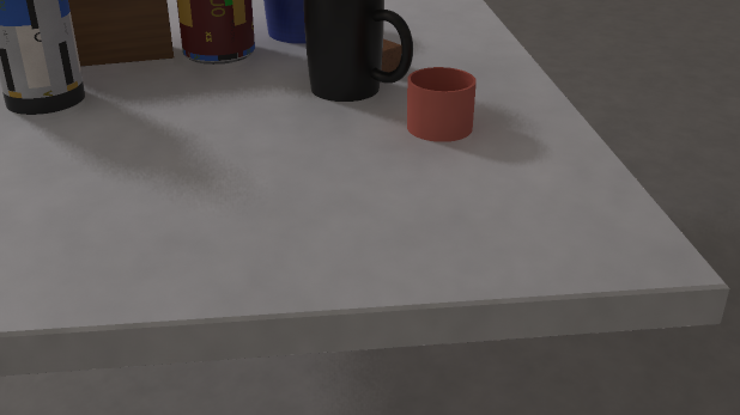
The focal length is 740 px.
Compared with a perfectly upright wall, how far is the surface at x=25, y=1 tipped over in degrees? Approximately 0 degrees
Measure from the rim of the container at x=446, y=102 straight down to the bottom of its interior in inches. Approximately 1.6 inches
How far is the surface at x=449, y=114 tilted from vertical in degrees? Approximately 1 degree
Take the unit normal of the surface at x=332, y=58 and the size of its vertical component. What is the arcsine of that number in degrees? Approximately 2 degrees
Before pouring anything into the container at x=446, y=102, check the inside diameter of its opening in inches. Approximately 2.0 inches
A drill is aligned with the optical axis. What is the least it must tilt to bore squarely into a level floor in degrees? Approximately 59 degrees
